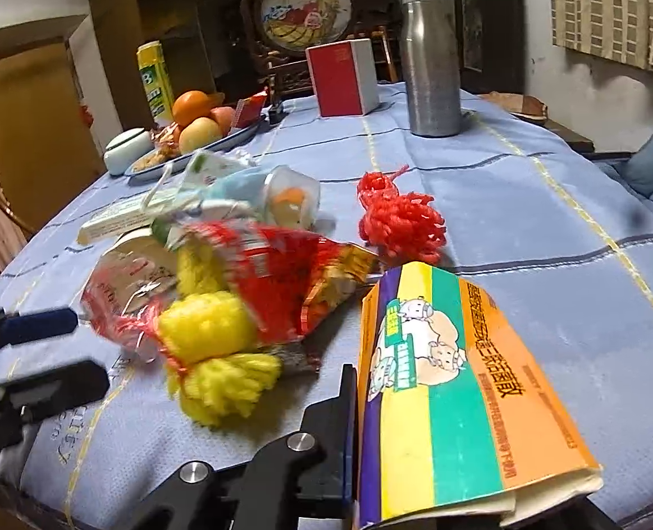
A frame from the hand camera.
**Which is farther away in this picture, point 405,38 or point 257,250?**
Point 405,38 is more distant.

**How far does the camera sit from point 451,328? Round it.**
9cm, roughly.

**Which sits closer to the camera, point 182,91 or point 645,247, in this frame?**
point 645,247

